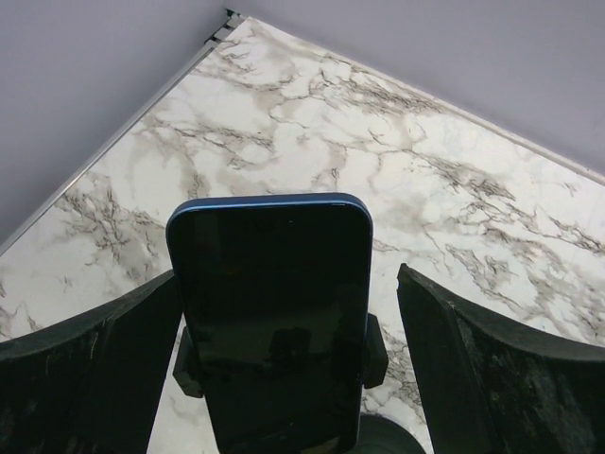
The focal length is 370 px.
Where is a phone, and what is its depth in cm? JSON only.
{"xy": [271, 269], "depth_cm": 13.1}
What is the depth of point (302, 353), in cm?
14.9
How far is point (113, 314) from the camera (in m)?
0.10
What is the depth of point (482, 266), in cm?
38.4
